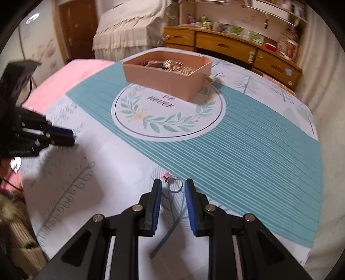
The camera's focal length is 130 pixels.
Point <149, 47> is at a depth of 1.01 m.
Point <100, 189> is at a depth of 0.13 m.
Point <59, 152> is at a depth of 0.16 m.
